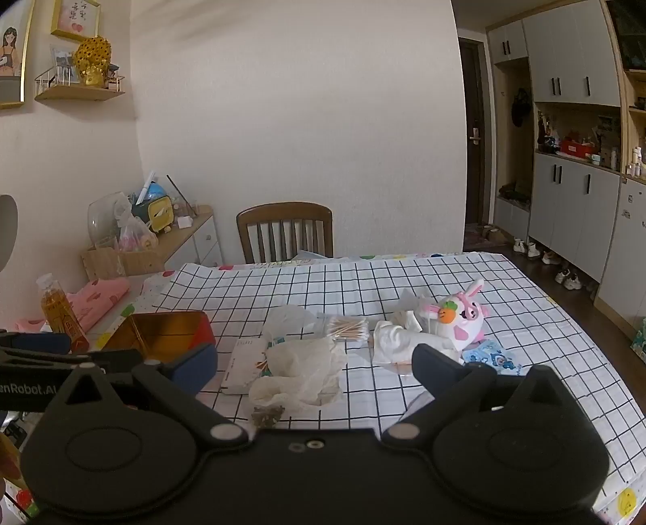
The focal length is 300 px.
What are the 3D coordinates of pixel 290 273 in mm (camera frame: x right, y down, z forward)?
(-65, -7, 748)

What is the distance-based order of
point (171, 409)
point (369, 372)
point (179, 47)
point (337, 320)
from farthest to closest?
point (179, 47)
point (337, 320)
point (369, 372)
point (171, 409)

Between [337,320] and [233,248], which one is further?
[233,248]

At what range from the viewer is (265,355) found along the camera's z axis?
449mm

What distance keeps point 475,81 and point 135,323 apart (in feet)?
11.23

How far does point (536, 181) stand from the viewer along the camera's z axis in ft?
6.63

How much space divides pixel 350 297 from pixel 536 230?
2.49 metres

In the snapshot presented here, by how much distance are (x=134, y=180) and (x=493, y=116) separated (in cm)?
314.1

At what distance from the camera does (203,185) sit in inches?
52.53

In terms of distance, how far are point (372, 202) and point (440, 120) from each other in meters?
0.54

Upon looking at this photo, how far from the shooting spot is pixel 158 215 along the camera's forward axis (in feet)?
3.60

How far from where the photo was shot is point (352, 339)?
19.29 inches

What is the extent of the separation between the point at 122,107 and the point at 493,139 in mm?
3121

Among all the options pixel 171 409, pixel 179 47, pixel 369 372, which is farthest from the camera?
pixel 179 47

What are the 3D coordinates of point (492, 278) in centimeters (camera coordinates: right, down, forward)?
(41.9, 0.5, 63.0)

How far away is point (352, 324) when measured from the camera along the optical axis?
0.50 meters

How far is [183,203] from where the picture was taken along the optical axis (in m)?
1.27

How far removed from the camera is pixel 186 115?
117.7cm

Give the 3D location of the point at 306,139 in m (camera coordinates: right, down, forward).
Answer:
(-0.044, -0.613, 1.264)

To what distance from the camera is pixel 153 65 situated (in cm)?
103.8

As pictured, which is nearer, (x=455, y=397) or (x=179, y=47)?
(x=455, y=397)

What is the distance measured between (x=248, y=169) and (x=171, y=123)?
46.1 centimetres
